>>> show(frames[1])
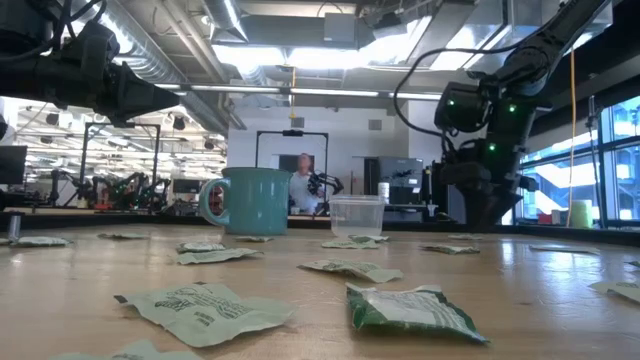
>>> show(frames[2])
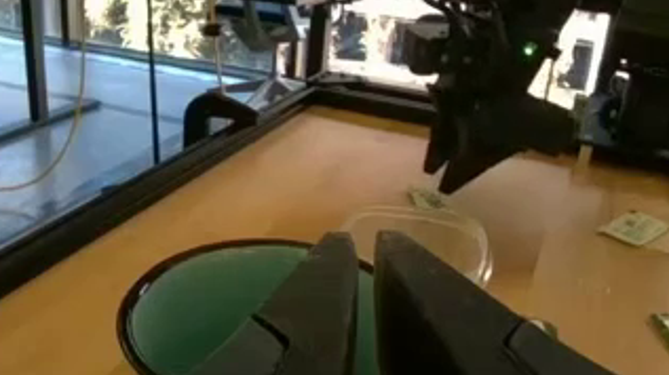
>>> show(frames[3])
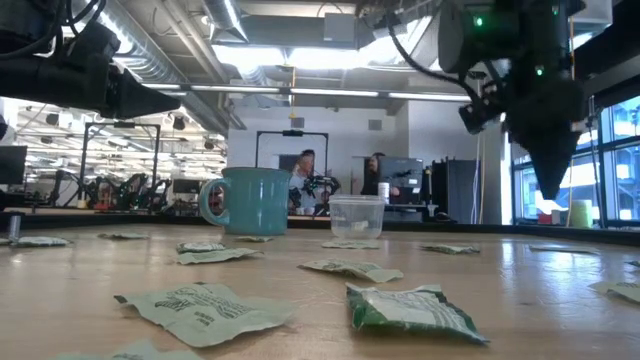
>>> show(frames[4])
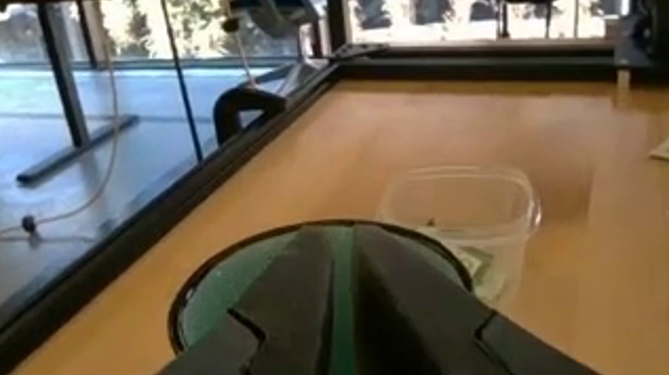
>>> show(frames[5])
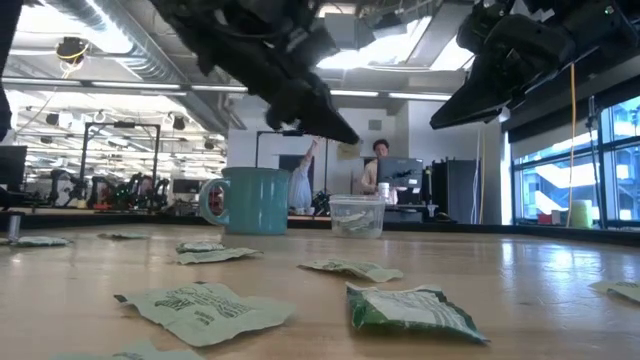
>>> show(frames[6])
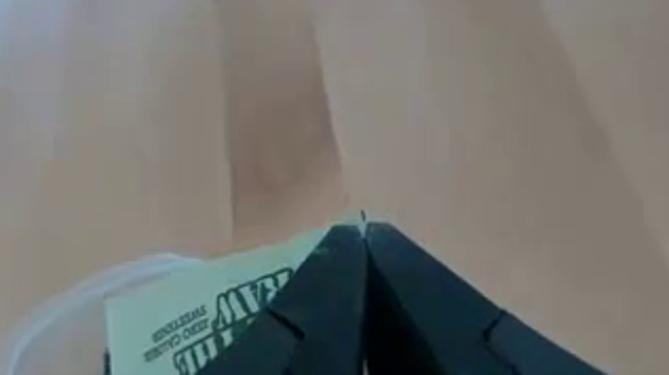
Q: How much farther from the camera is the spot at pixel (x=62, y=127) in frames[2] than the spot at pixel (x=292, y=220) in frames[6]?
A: 2351 millimeters.
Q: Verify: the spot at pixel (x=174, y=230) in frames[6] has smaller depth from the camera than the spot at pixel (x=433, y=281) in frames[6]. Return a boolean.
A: False
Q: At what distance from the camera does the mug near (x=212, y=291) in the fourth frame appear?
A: 268 millimeters.
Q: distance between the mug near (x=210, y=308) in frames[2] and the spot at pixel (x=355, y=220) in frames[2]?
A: 239 millimeters.
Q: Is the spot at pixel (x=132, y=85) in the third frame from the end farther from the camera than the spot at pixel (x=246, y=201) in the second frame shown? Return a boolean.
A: True
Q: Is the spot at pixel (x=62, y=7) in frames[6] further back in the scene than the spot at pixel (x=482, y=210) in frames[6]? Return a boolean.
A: True
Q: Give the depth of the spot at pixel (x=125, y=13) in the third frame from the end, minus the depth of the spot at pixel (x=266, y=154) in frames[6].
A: 3027 millimeters.
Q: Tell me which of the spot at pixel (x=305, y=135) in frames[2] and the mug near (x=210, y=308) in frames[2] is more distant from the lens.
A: The spot at pixel (x=305, y=135) in frames[2].
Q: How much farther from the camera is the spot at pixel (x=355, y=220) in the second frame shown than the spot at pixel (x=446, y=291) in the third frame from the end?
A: 420 millimeters.
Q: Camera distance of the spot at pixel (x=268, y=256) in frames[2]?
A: 281 millimeters.
